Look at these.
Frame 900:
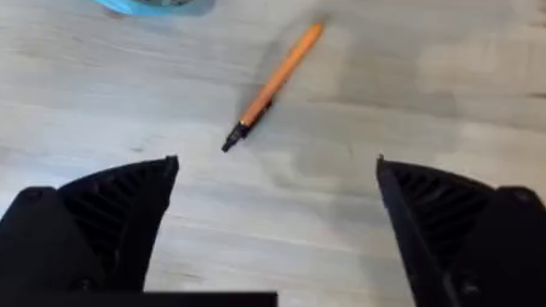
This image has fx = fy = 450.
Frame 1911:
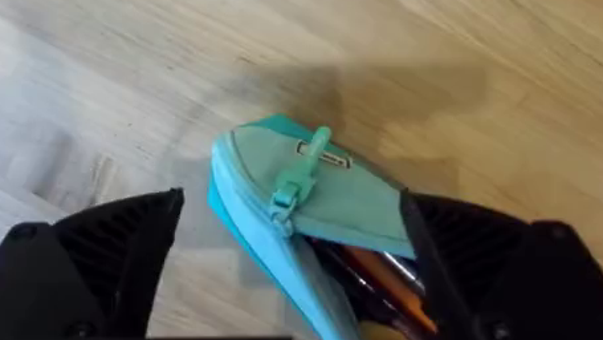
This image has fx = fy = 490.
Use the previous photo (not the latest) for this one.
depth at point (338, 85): 40.4 cm.
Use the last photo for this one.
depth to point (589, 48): 32.4 cm.
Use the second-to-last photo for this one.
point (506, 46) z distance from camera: 38.8 cm.
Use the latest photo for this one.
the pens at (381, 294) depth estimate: 29.1 cm.
